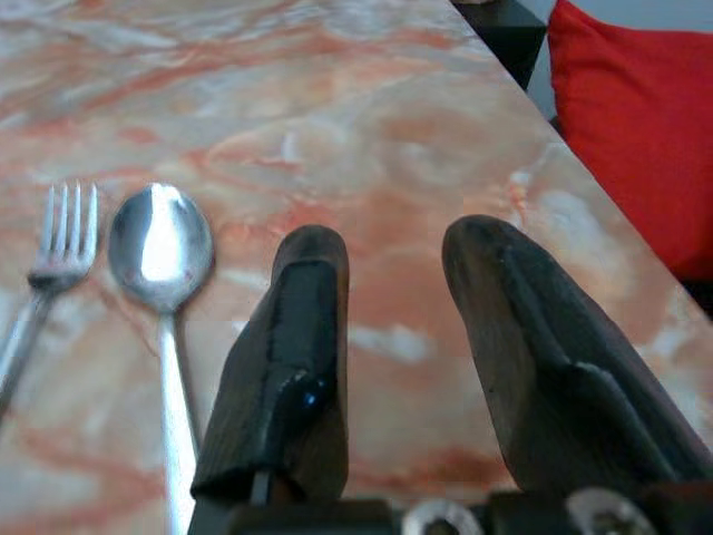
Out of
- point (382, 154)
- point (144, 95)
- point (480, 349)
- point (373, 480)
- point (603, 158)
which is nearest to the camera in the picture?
point (480, 349)

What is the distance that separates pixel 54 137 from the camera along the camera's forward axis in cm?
27.4

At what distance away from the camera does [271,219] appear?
220 millimetres

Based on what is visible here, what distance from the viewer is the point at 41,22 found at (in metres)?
0.441

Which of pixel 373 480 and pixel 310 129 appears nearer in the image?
pixel 373 480

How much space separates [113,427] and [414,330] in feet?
0.357

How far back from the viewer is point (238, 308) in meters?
0.179

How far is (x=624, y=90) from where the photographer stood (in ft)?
1.792

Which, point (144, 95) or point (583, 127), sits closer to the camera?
point (144, 95)

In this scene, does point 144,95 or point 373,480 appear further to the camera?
point 144,95

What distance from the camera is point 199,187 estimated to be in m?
0.237

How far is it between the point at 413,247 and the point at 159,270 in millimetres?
109

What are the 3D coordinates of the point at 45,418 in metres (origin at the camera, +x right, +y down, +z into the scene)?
(-0.102, 0.051, 0.145)

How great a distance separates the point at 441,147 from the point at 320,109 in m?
0.090

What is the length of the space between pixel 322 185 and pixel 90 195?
0.394ft

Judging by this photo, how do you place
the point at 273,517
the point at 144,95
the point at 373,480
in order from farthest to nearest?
the point at 144,95
the point at 373,480
the point at 273,517

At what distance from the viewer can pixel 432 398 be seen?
151 millimetres

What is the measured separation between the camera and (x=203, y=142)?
0.271 metres

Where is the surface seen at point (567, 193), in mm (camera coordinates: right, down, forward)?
(115, -38, 239)

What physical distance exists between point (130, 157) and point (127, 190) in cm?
3.4

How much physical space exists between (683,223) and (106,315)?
564 mm

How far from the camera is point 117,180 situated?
241mm

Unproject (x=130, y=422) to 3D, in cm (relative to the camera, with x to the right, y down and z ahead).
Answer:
(-7.3, 5.2, 14.4)
